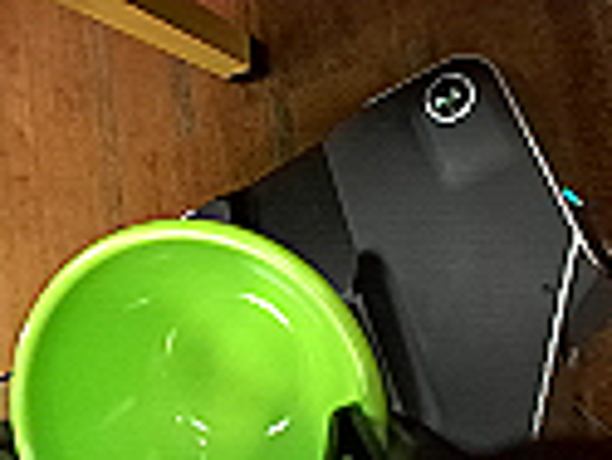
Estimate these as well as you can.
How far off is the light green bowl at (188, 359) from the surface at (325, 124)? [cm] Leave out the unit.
77.9
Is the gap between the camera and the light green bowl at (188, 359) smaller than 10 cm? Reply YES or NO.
NO
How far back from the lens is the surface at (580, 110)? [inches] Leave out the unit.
26.3
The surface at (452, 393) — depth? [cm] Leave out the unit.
46.7
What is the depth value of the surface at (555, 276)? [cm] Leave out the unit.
42.6
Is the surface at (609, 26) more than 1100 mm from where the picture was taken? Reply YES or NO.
NO
